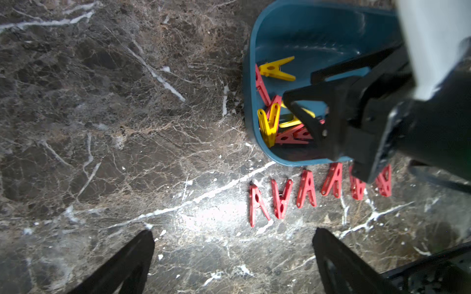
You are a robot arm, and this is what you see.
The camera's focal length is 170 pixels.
<question>Is the yellow clothespin near 270,69 left or right of the gripper, and by how much?</question>
<answer>right by 5.3 cm</answer>
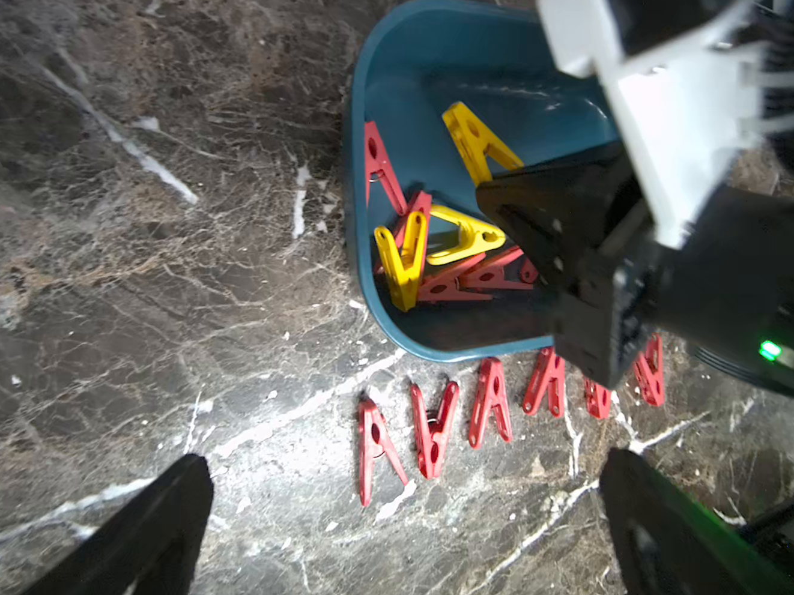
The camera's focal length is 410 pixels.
<question>Is the yellow clothespin near 477,143 left or right of the gripper, and by how much?</question>
<answer>right by 4.2 cm</answer>
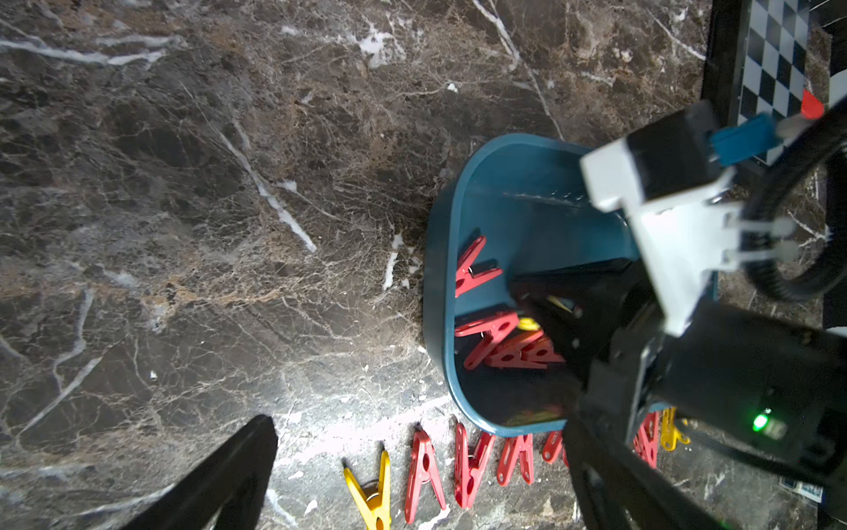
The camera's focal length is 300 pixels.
<question>Is the yellow clothespin near 375,506 left or right of the gripper, and by how much?</question>
<answer>left by 2.7 cm</answer>
